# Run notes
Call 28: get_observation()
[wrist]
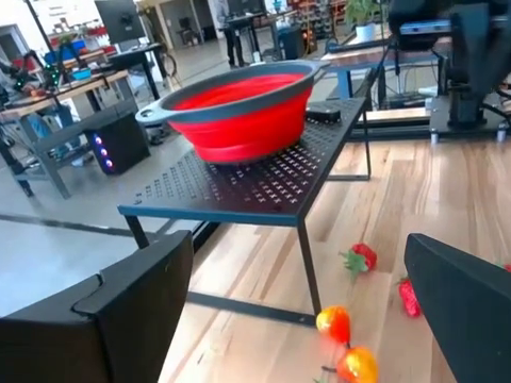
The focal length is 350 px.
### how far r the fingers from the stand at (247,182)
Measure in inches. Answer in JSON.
{"result_in": 10.2}

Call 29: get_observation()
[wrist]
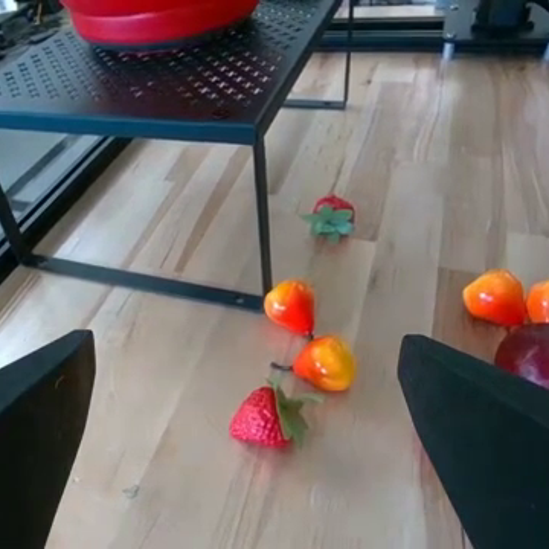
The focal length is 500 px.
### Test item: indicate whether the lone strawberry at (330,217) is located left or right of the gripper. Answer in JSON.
{"result": "right"}

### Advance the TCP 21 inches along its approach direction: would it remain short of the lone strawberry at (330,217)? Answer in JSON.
{"result": false}

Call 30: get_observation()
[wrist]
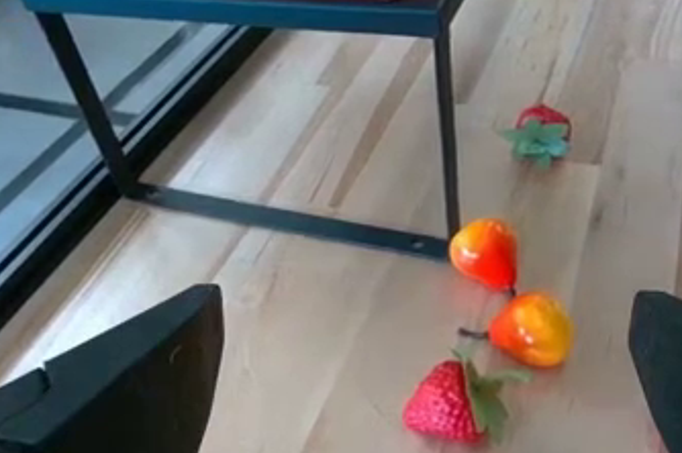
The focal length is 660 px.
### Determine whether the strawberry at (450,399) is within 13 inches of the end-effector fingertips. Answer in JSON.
{"result": true}

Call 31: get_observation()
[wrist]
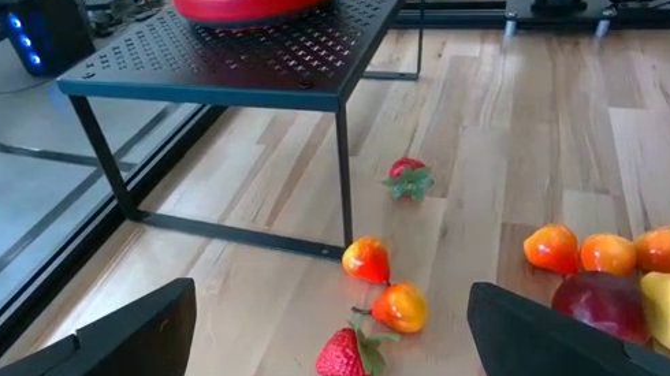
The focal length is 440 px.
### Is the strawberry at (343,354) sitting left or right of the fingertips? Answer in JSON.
{"result": "right"}

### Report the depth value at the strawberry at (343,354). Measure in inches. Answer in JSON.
{"result_in": 10.1}

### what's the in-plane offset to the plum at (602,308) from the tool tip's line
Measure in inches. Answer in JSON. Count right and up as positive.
{"right_in": 6.1, "up_in": -2.6}

